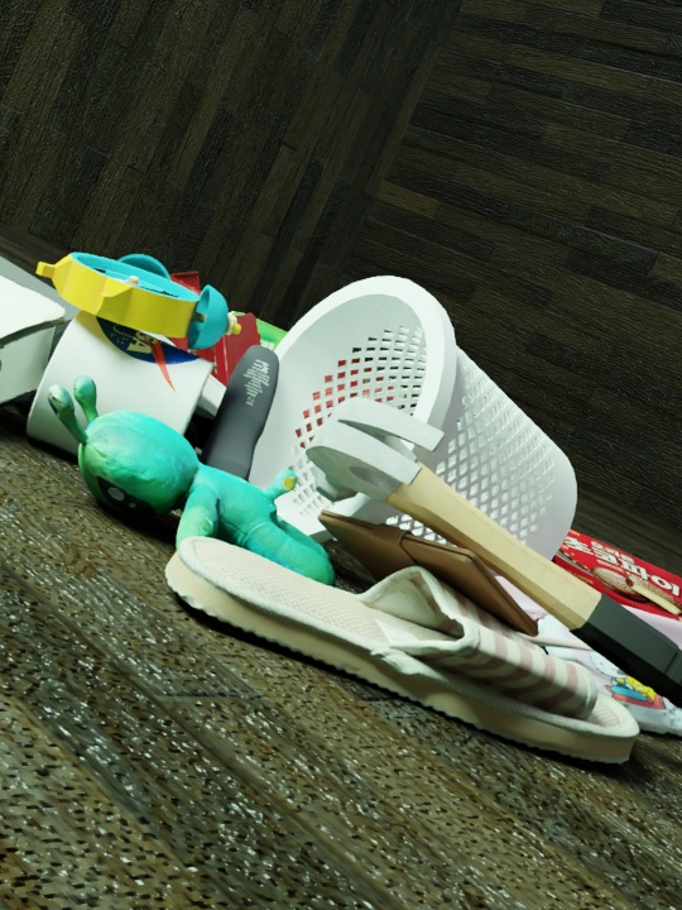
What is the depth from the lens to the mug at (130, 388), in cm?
77.2
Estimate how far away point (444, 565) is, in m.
0.660
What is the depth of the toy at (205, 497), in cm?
67.4
